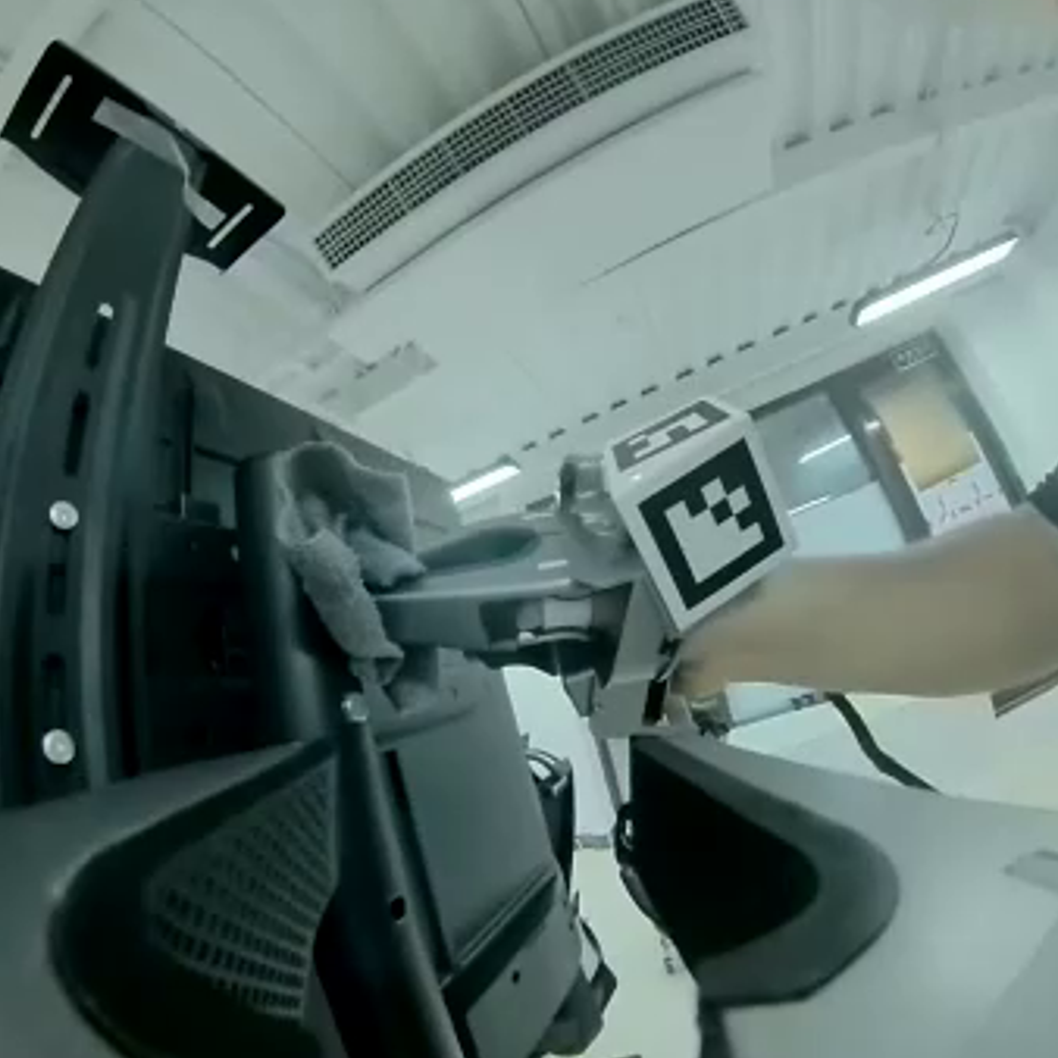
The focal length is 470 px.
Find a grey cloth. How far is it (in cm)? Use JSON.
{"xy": [349, 518], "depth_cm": 21.8}
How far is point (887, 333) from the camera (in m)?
2.789
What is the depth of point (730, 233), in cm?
198.8
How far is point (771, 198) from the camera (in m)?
1.551
